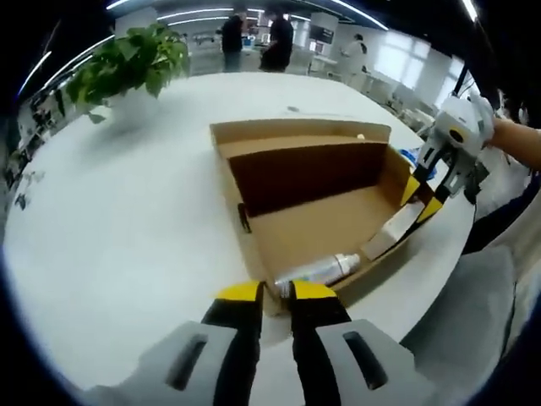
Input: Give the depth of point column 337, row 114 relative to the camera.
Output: 0.540 meters
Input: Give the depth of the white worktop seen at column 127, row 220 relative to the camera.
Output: 0.200 meters
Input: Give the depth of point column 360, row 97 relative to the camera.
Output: 0.834 meters
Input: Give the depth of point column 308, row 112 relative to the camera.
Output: 0.500 meters
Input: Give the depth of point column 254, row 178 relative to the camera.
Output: 0.213 meters
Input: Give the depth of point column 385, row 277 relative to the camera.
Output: 0.206 meters
